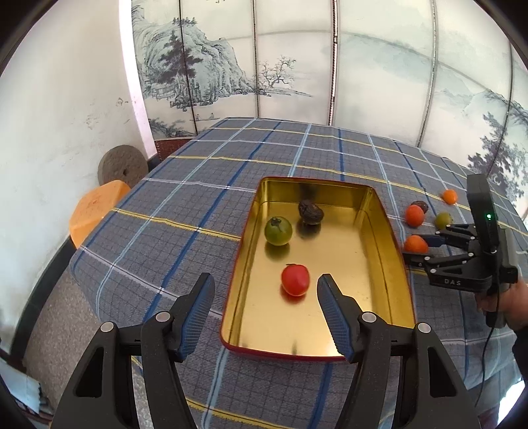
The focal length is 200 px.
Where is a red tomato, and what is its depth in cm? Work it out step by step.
Location: (295, 279)
Opposite edges: (281, 280), (309, 280)
Size in pixels = 309 - 281 = 28 px
Physical size ≈ 2.9 cm
Distance = focal length * physical size / size in pixels = 200 * 2.9 / 28 = 20.7 cm
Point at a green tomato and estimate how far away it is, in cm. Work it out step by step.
Location: (278, 230)
Opposite edges: (278, 216), (278, 246)
Size in pixels = 246 - 216 = 30 px
Physical size ≈ 3.6 cm
Distance = focal length * physical size / size in pixels = 200 * 3.6 / 30 = 24.0 cm
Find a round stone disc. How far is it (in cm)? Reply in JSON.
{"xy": [121, 164], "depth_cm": 122.3}
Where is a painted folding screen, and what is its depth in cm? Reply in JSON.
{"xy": [296, 59], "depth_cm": 76.4}
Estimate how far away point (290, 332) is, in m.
0.182
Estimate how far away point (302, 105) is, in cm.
92.6
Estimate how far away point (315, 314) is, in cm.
19.4
